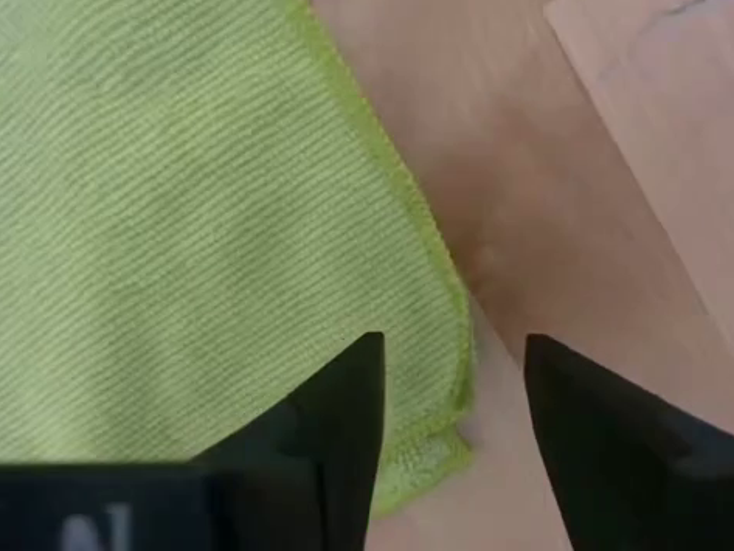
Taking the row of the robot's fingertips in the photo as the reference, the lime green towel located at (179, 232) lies above it.
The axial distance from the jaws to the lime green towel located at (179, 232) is 1.1cm.
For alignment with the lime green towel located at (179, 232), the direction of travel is left.
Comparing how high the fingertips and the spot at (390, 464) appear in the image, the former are higher.
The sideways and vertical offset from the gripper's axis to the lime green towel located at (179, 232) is 6.3cm left and 2.6cm up.
